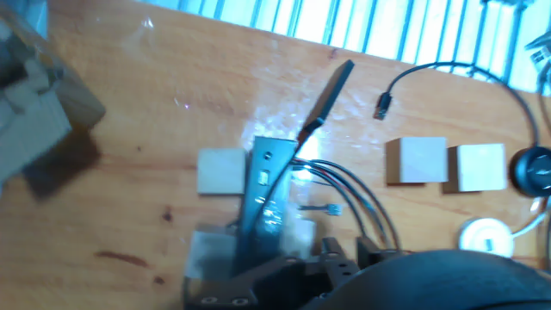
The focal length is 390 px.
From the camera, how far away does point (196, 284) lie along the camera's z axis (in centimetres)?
45.9

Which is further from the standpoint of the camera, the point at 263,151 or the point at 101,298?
the point at 101,298

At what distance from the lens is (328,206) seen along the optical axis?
1.533 ft

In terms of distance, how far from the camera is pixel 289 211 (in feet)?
1.530

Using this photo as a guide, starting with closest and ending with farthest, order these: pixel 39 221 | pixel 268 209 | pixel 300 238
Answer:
1. pixel 268 209
2. pixel 300 238
3. pixel 39 221

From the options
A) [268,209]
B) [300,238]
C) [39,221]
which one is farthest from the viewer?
[39,221]

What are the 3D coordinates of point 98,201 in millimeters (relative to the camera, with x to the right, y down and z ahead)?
(-217, 54, 466)

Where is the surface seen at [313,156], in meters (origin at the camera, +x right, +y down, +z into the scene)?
(0.040, 0.000, 0.474)

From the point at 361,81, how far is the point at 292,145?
149mm

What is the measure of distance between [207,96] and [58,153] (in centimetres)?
19.1

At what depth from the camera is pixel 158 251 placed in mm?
461

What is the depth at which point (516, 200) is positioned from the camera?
0.470 meters

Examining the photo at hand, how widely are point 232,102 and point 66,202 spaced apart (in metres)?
0.229

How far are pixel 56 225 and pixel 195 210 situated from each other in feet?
0.535

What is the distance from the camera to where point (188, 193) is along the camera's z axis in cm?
46.8

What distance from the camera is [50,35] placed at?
48.2cm

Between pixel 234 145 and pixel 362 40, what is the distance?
0.208 metres

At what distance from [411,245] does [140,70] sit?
39.2 centimetres

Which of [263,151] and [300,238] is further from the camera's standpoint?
[300,238]

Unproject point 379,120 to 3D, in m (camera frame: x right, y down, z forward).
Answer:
(0.121, -0.044, 0.479)

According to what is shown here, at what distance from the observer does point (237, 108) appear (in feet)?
1.571

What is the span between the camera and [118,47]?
48.4cm

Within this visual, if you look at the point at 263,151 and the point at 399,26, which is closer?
the point at 263,151
